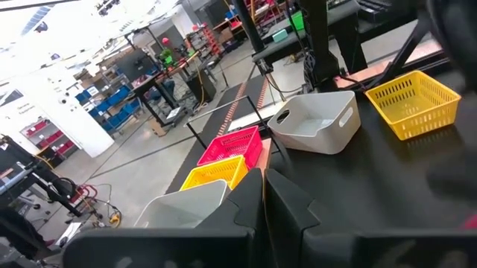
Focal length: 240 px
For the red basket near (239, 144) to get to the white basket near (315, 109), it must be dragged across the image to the right.
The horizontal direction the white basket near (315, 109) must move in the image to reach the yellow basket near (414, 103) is right.
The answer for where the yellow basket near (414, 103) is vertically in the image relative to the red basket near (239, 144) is up.
